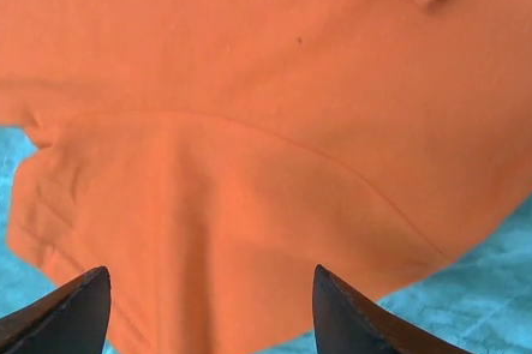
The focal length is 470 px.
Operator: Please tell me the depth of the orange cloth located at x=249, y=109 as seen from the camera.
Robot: 20.6 centimetres.
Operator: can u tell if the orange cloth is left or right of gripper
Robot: Right.
